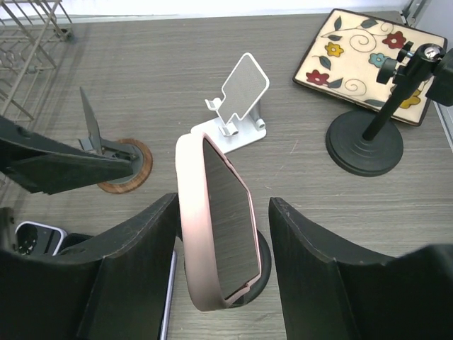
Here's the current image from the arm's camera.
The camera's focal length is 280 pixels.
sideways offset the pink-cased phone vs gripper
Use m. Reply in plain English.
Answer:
The lateral move that lines the hand up with the pink-cased phone is 0.007 m to the left.
